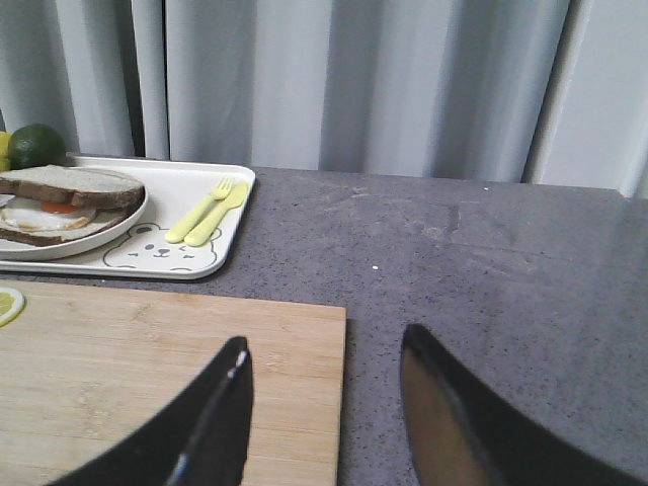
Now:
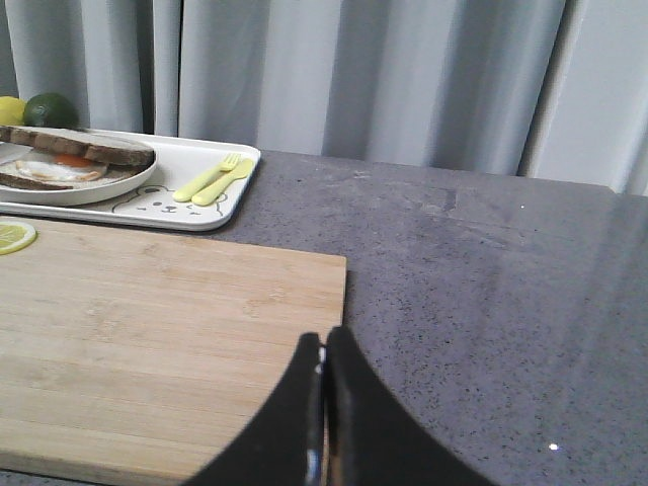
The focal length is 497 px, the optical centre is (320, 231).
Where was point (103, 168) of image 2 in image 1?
[92, 212]
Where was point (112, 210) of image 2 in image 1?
[103, 258]
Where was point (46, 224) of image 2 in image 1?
[34, 287]
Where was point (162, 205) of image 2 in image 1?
[154, 248]
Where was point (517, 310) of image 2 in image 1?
[525, 359]
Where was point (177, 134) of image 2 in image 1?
[169, 154]
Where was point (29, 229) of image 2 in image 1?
[17, 296]
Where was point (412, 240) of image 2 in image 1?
[414, 274]
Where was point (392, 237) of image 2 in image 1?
[393, 272]
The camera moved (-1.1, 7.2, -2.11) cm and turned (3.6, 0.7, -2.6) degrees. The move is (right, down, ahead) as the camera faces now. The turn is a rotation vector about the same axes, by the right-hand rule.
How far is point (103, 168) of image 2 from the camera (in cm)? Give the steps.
In image 1: (92, 212)
Lens distortion: small
Without the rotation = (92, 212) rotated by (-3.6, -0.7, 2.6) degrees = (85, 233)
Shift in y = 233 - 168 = 65 px
Pixels from centre = 233 - 231 = 2 px
Depth = (focal length × move down - pixels from centre × move ahead) / shift = (497 × 7.2 - 2 × (-2.11)) / 65 = (3578.4 - (-4.22)) / 65 = 3582.62 / 65 = 55.1 cm
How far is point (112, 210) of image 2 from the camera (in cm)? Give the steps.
In image 1: (103, 258)
Lens distortion: small
Without the rotation = (103, 258) rotated by (-3.6, -0.7, 2.6) degrees = (93, 280)
Shift in y = 280 - 210 = 70 px
Pixels from centre = 280 - 231 = 49 px
Depth = (focal length × move down - pixels from centre × move ahead) / shift = (497 × 7.2 - 49 × (-2.11)) / 70 = (3578.4 - (-103.39)) / 70 = 3681.79 / 70 = 52.6 cm
